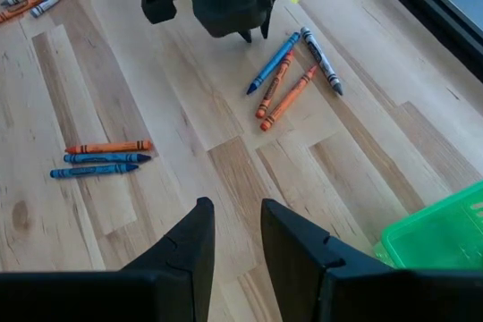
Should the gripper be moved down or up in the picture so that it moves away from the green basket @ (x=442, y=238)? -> up
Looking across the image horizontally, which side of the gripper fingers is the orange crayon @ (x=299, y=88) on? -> right
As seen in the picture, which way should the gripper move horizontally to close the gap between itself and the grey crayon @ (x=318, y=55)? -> right
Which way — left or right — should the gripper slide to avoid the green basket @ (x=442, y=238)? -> left
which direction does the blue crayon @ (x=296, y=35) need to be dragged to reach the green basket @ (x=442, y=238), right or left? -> right
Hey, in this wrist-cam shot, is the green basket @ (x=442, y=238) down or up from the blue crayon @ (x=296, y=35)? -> down
